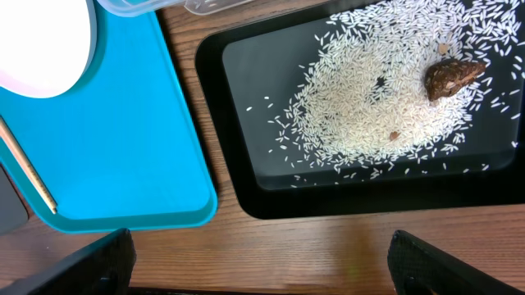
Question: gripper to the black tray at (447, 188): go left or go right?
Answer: right

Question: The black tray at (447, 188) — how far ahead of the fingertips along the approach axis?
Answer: 14.3 cm

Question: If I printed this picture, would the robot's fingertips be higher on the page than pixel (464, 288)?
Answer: yes

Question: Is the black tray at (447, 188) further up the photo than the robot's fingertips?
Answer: yes

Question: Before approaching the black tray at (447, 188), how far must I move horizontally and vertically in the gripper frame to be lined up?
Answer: 17.8 cm right and 7.1 cm down

